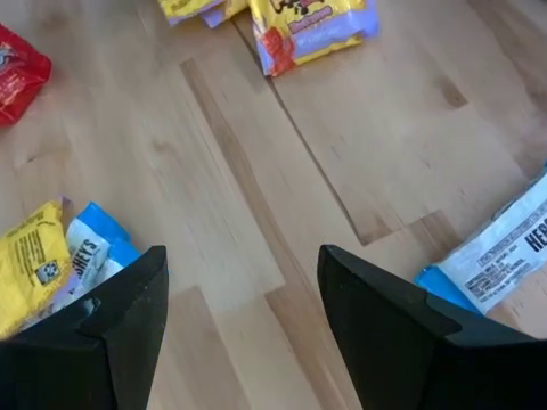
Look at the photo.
> What's the hand-relative offset to the red packet located at x=8, y=74, in inches?
Looks like 6.1 inches to the left, 2.0 inches up and 6.7 inches forward.
> How far do I need to slide sideways to line up with the yellow packet located at x=18, y=272, in inches?
Roughly 4.6 inches to the left.
> The yellow packet located at x=18, y=272: does the gripper go up or down in its camera picture to point straight at it?
Go down to aim at the yellow packet located at x=18, y=272.
